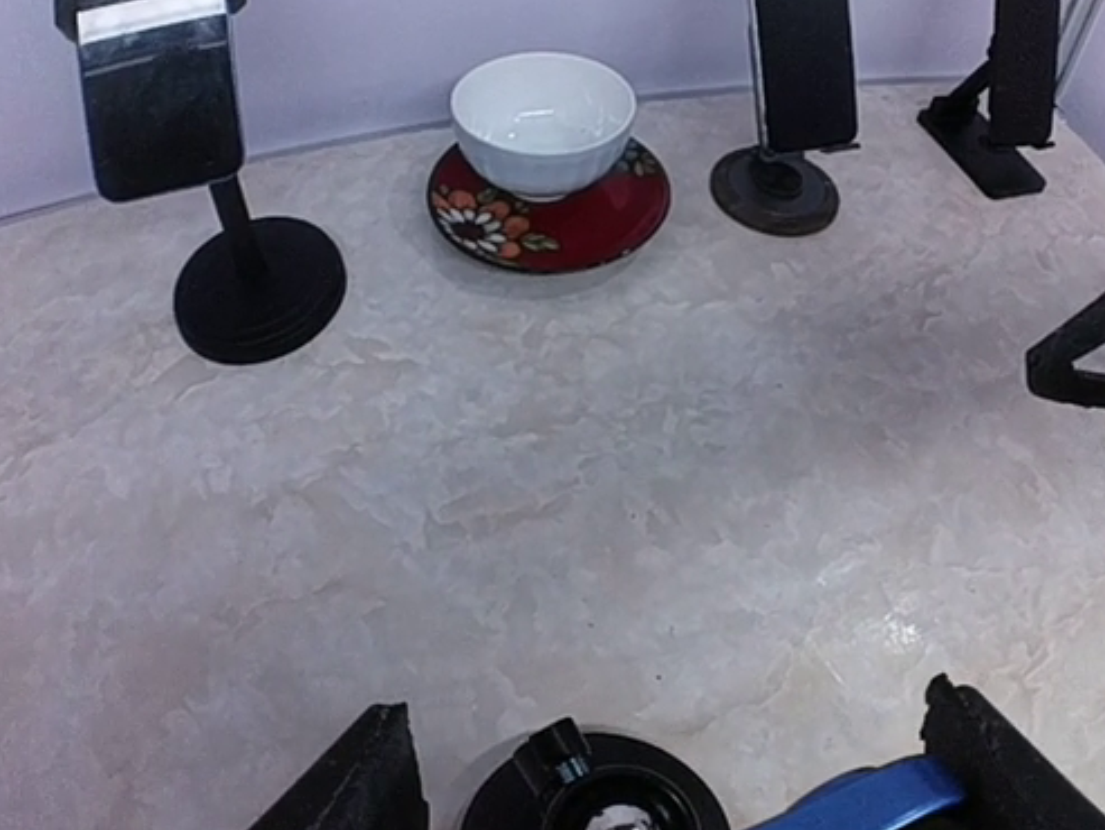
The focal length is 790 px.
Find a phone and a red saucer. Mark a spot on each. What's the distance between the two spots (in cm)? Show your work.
Phone: at (801, 32), depth ≈ 46.3 cm
Red saucer: at (588, 229), depth ≈ 50.1 cm
Gap in the image plane ≈ 18.1 cm
Depth gap = 50.1 - 46.3 = 3.8 cm
Distance = √(gap in the image plane² + depth gap²) = √(18.1² + 3.8²) = 18.5 cm
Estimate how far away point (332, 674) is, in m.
0.32
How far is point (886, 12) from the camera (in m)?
0.65
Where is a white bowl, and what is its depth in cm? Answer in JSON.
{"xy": [543, 117], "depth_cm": 52.0}
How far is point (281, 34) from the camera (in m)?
0.49
